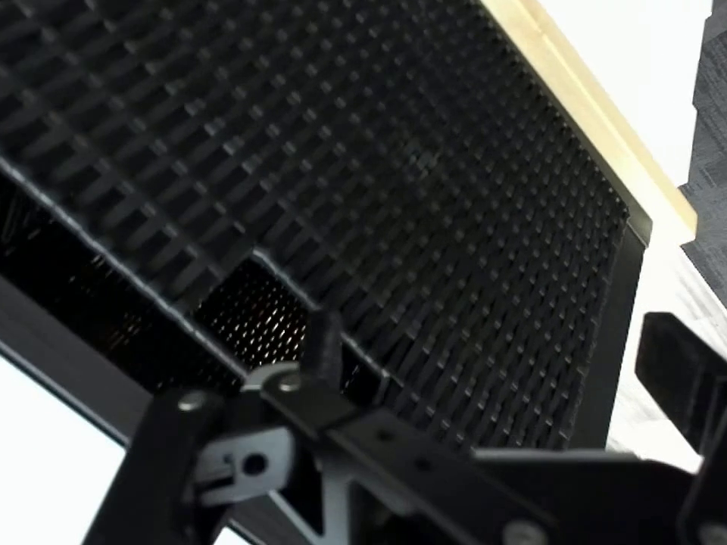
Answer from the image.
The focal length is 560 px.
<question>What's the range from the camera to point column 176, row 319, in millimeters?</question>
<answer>195 mm</answer>
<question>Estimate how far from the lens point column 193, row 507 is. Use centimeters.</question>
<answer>8.2 cm</answer>
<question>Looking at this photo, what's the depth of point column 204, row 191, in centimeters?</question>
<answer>21.6 cm</answer>
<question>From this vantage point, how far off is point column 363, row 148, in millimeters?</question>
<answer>276 mm</answer>
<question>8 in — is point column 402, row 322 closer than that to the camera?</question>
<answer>No</answer>
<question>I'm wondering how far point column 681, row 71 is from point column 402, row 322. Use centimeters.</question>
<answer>54.7 cm</answer>
